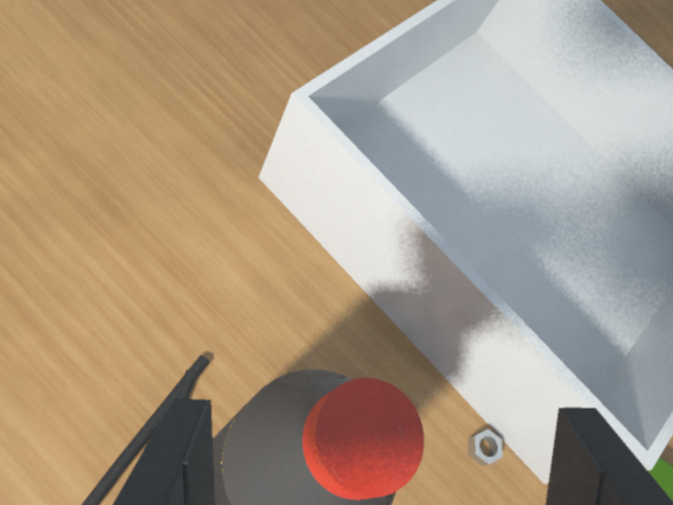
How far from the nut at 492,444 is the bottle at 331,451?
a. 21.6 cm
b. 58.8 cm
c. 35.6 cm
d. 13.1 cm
a. 21.6 cm

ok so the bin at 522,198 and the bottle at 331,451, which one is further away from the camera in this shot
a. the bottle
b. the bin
b. the bin

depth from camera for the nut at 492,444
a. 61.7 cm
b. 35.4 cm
b. 35.4 cm

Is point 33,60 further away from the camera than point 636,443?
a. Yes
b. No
a. Yes

